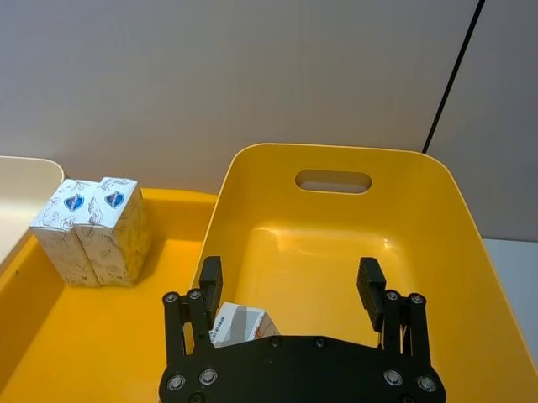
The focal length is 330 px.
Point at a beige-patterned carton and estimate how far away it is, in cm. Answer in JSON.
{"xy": [113, 230], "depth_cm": 27.7}
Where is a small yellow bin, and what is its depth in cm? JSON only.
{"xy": [290, 243], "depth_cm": 38.8}
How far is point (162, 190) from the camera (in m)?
0.352
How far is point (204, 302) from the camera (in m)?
0.146
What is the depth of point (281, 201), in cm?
37.6
